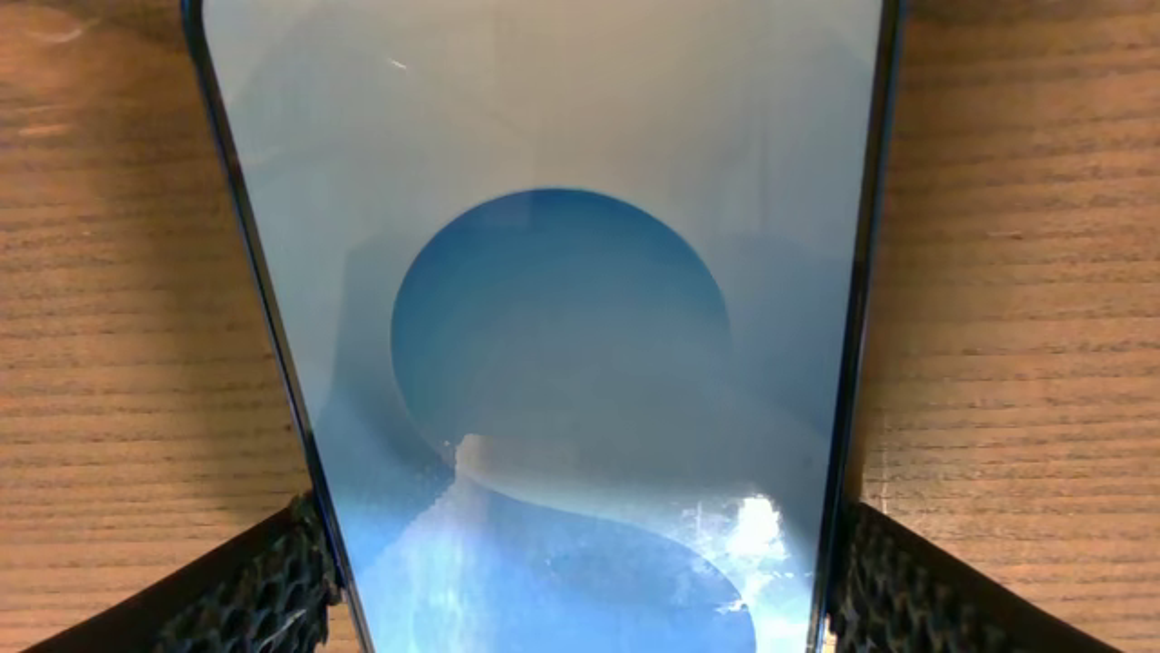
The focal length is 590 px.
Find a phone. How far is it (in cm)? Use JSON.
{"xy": [553, 182], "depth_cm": 7.0}
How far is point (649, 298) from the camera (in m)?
0.075
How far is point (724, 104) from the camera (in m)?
0.066
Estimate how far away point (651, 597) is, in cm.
9.2
